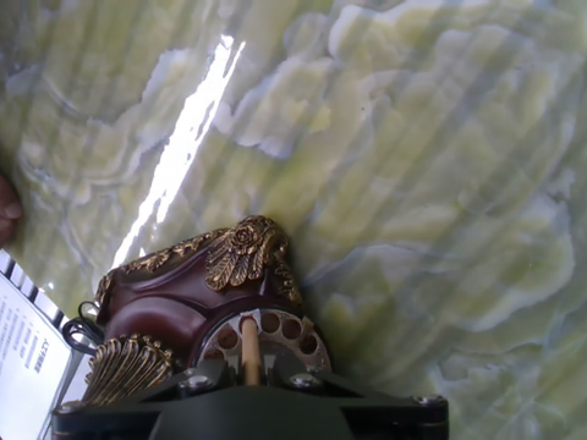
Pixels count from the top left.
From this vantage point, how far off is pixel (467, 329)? 0.352 m.
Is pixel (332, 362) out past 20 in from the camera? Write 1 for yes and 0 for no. 0
